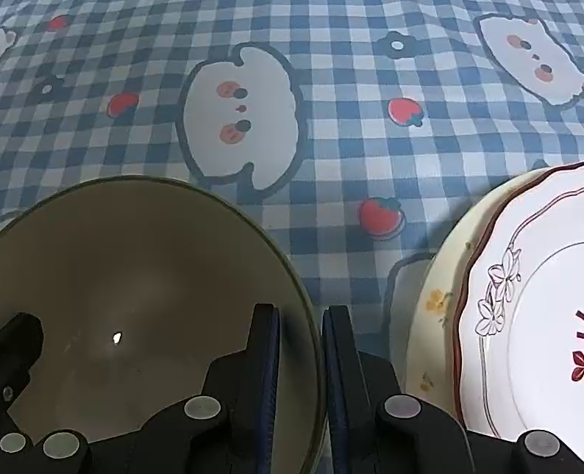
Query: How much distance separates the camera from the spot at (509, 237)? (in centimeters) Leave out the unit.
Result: 17.7
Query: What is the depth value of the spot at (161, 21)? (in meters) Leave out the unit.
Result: 0.322
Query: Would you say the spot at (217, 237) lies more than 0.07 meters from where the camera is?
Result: yes
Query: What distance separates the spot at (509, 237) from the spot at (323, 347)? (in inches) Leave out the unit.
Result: 4.4
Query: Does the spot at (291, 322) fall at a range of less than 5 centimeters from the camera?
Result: no
